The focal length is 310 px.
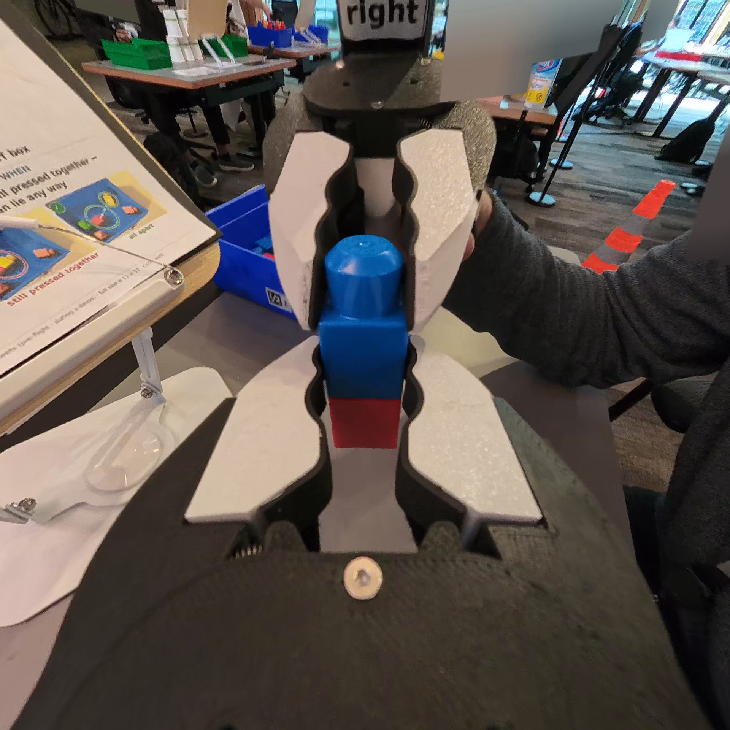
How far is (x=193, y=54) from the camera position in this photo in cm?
203.6

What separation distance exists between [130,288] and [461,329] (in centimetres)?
40.1

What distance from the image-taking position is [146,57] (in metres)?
1.705

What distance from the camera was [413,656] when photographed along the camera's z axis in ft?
0.135

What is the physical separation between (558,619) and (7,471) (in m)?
0.449

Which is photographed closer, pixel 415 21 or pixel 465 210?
pixel 465 210

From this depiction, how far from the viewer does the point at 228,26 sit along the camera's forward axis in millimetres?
2310

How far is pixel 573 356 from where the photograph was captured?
0.343 metres

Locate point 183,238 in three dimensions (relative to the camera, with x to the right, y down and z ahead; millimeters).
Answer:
(-143, -100, 242)

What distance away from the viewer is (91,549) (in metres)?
0.257

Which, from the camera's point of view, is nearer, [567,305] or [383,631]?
[383,631]

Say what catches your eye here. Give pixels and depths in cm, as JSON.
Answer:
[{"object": "blue plastic bin", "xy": [241, 256], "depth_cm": 39.8}, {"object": "rounded stud", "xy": [364, 278], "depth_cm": 9.4}, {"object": "red plastic block", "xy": [364, 422], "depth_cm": 13.5}, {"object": "tilted wooden stand", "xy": [199, 268], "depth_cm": 25.8}]

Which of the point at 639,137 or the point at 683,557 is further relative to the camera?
the point at 639,137

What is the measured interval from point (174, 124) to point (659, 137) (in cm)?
621.0

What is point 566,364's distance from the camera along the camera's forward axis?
35.3cm

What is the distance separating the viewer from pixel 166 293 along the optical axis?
21.6 cm

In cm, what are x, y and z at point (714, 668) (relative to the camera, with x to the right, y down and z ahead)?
(25.4, 22.0, 22.2)

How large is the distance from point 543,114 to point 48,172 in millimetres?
1710
